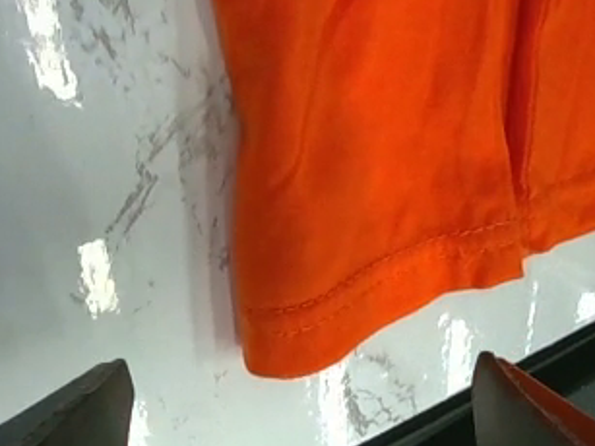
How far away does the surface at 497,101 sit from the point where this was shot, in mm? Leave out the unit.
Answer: 202
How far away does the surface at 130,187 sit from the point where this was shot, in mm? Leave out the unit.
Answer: 161
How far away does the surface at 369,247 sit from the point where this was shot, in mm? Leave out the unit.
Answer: 190
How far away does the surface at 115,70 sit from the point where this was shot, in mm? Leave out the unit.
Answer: 151
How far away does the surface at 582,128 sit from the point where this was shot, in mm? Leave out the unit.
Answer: 234
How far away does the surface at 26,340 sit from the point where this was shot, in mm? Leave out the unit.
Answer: 158
